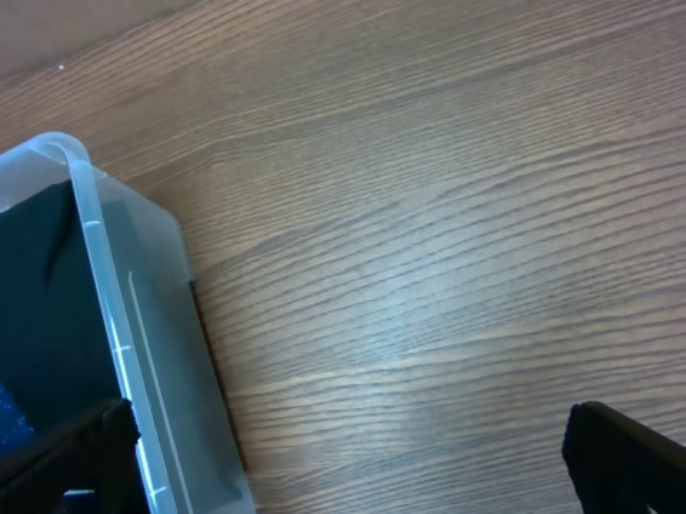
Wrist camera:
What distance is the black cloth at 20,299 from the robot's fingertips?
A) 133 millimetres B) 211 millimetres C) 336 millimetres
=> C
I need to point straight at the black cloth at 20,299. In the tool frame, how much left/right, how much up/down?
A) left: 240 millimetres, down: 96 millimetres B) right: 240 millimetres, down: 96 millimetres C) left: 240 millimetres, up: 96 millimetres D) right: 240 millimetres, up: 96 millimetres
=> A
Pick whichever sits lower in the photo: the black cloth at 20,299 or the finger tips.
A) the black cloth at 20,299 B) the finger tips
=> B
